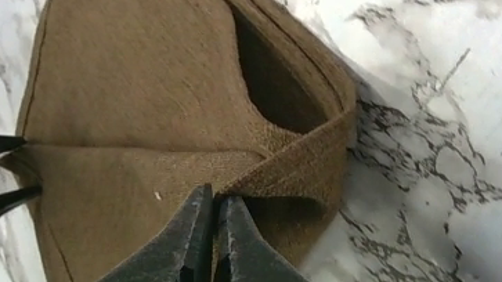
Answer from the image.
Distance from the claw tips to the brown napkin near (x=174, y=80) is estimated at 100 mm.
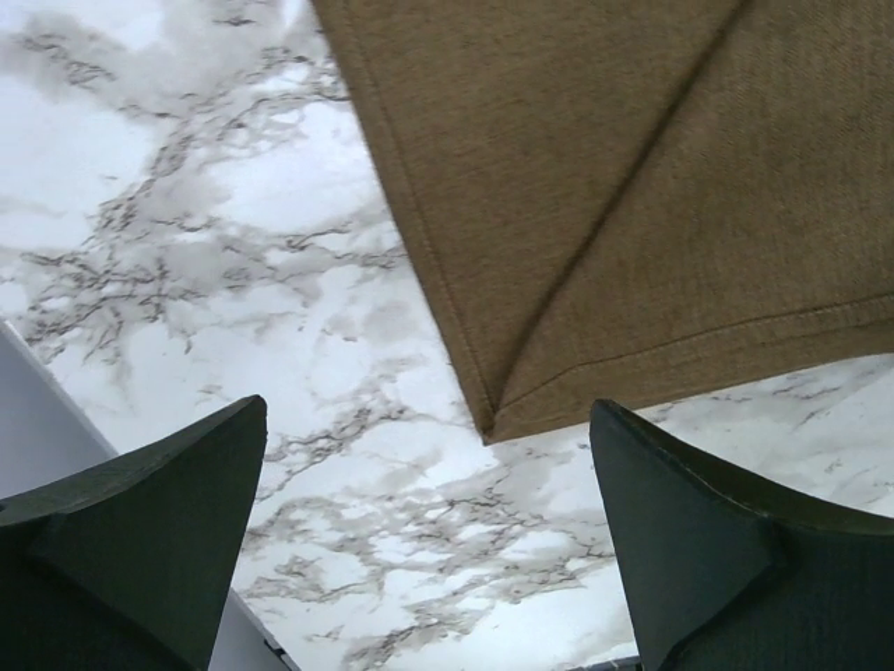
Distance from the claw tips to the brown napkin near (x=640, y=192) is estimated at 139 mm.
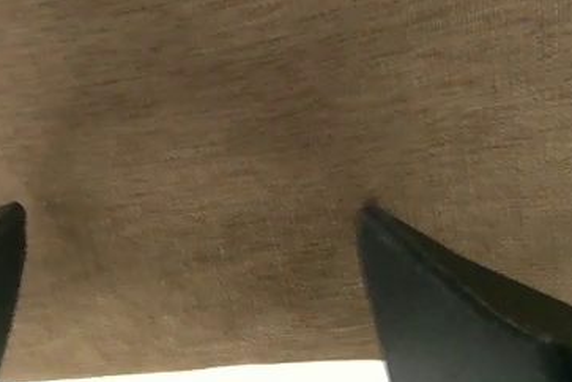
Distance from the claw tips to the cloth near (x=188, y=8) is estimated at 52 mm.
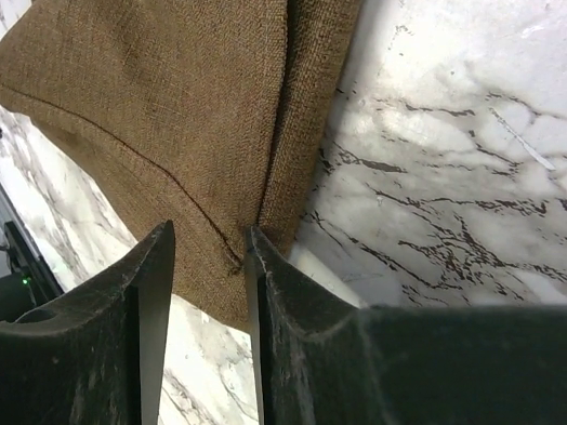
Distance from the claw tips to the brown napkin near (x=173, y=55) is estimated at 72 mm.
